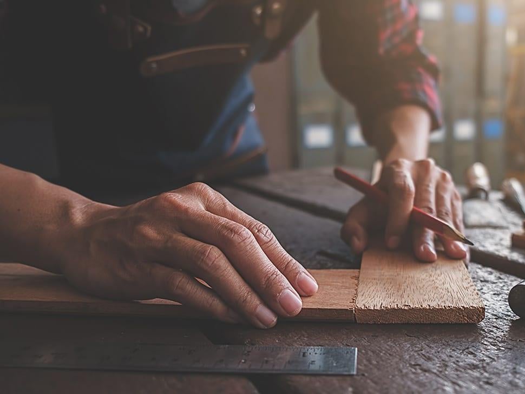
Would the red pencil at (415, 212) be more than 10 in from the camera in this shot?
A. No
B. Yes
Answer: B.
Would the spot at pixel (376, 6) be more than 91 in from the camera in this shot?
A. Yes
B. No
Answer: B.
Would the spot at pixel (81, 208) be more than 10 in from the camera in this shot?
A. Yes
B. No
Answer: A.
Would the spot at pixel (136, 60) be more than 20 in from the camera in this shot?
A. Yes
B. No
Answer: A.
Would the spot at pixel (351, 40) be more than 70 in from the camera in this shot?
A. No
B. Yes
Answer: A.
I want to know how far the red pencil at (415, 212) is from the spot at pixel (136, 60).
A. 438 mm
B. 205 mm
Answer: A.
